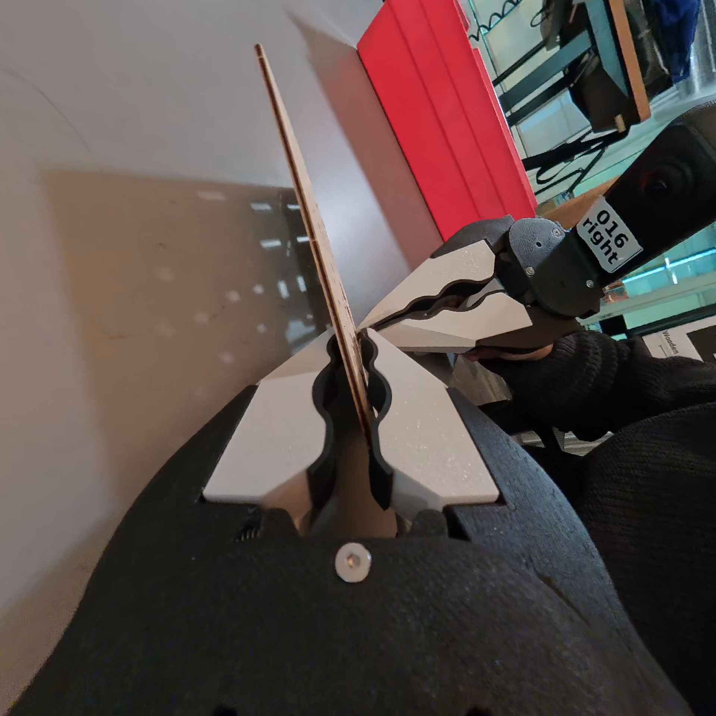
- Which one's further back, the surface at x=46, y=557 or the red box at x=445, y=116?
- The red box at x=445, y=116
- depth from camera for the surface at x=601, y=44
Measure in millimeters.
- Approximately 1145 mm
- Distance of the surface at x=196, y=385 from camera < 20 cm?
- Yep
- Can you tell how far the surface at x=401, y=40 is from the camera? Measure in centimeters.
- Approximately 32.1 cm
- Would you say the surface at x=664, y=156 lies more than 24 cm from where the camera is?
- Nope
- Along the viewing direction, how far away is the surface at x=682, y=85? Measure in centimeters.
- Approximately 336.6 cm
